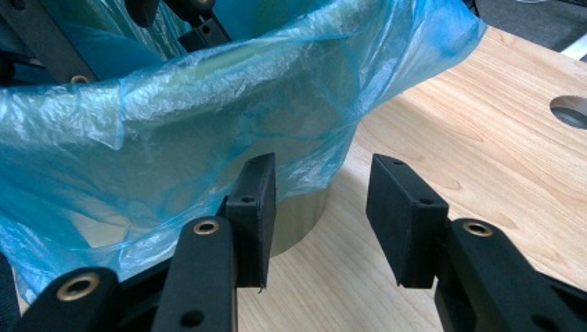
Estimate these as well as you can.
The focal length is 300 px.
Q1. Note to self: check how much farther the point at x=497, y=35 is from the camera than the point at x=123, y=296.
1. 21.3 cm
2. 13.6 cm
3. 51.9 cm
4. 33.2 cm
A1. 4

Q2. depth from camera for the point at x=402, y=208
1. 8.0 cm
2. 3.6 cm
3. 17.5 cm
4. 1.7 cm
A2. 1

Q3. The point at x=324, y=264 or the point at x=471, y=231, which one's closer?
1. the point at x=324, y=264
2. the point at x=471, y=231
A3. 2

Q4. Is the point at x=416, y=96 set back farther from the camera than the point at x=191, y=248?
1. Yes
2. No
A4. 1

